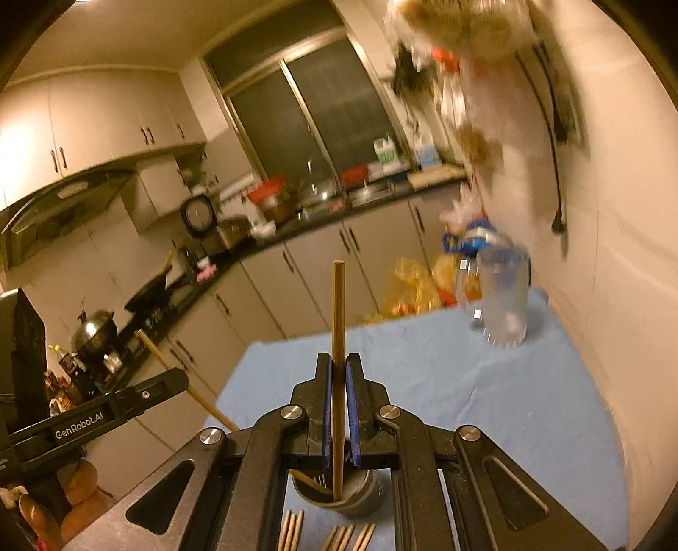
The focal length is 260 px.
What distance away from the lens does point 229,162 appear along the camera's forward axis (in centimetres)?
177.9

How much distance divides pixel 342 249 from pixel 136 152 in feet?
4.655

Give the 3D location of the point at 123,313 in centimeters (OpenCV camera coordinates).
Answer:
(-127.5, 13.0, 120.4)

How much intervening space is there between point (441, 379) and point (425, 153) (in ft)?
4.967

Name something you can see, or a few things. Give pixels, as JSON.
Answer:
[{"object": "clear glass mug", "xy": [504, 297]}, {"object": "dark round holder", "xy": [348, 496]}]

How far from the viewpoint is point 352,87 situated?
4.730 feet

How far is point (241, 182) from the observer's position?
6.084ft

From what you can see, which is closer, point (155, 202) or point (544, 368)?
point (544, 368)

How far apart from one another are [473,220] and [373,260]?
0.617 meters

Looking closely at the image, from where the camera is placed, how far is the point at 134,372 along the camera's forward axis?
30.61 inches

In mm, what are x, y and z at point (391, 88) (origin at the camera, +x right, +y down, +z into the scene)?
(384, -1349, 1298)

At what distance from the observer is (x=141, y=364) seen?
825 millimetres

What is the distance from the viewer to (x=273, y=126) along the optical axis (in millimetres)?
1670

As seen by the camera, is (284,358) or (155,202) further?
(155,202)

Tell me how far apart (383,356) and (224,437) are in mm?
419

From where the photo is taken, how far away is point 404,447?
62mm

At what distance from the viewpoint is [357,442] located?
0.070 metres
